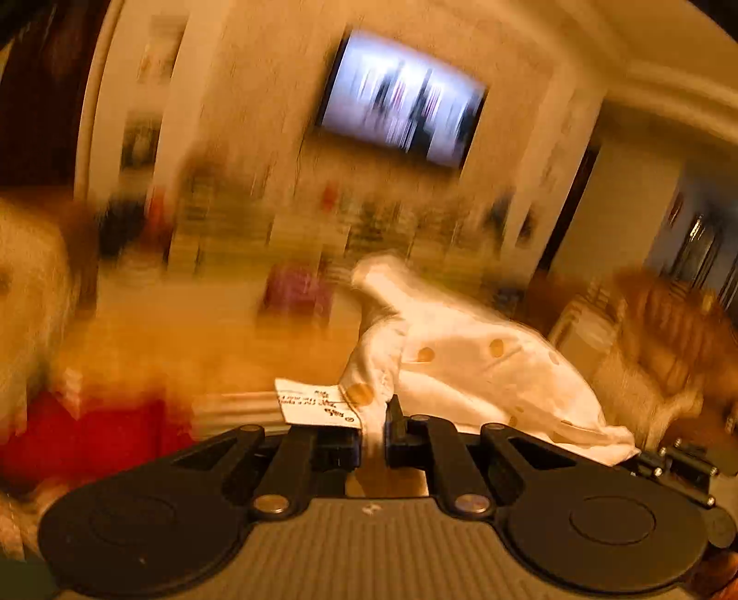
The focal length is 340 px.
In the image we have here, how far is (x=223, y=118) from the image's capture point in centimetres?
181.5

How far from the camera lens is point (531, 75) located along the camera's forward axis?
221.1 centimetres

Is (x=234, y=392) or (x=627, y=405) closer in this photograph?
(x=234, y=392)

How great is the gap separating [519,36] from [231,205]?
2655 mm

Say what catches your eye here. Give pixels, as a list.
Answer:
- care label (313, 406)

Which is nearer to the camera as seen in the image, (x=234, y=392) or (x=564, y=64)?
(x=234, y=392)

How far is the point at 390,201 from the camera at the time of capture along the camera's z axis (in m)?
2.528

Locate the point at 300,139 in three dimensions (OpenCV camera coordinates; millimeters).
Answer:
(-520, -1165, 2068)

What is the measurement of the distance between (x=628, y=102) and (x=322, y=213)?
349.6 centimetres

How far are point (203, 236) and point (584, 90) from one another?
143.17 inches

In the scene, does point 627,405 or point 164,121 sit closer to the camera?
point 627,405

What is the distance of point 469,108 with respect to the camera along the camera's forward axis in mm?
2188

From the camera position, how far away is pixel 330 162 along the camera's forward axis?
2.225m

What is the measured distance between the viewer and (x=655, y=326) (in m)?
1.709

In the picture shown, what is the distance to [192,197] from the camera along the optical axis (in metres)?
1.821

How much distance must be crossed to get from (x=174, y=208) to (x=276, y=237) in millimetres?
709

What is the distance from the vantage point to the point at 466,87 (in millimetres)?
2090

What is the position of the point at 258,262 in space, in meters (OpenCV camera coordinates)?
(-0.734, -0.307, 2.015)
